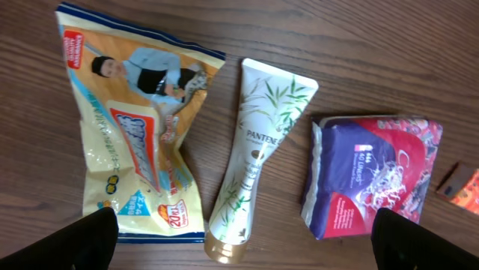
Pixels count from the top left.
Horizontal move in the image needed to bring the tube to the packet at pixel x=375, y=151: right.
Looking at the image, the packet is positioned relative to the tube in this vertical direction: down.
